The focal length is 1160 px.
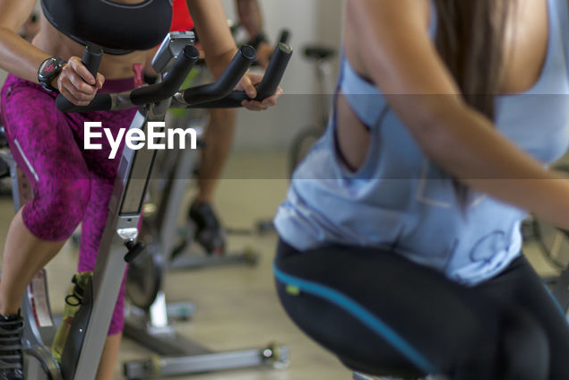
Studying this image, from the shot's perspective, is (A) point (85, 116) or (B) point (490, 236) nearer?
(B) point (490, 236)

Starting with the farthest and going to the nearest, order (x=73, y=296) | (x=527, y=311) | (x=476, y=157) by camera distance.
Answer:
1. (x=73, y=296)
2. (x=527, y=311)
3. (x=476, y=157)

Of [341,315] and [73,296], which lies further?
[73,296]

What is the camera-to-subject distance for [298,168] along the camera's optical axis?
60.1 inches

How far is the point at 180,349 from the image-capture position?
12.0ft

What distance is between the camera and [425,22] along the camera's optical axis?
136cm

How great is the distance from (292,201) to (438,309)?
0.30 metres

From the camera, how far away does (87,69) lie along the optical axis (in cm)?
203

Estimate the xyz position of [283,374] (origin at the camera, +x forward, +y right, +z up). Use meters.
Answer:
(3.56, 0.00, -0.56)

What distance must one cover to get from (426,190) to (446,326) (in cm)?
20

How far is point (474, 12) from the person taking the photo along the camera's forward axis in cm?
139

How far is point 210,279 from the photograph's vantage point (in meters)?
4.75

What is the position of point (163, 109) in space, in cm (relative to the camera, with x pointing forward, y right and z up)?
(217, -23, 15)

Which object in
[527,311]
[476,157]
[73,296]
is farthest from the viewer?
[73,296]

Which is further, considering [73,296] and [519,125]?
[73,296]

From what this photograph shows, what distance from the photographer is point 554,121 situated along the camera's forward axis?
1.46 meters

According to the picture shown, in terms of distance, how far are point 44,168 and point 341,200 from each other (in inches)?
41.6

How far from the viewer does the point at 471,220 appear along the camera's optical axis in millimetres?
1459

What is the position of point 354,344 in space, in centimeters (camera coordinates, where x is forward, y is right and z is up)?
(140, 8, -18)

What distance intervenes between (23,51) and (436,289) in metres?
1.19

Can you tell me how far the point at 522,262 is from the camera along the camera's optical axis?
1611 millimetres

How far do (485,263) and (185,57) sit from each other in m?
0.68

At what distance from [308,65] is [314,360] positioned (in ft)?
14.1
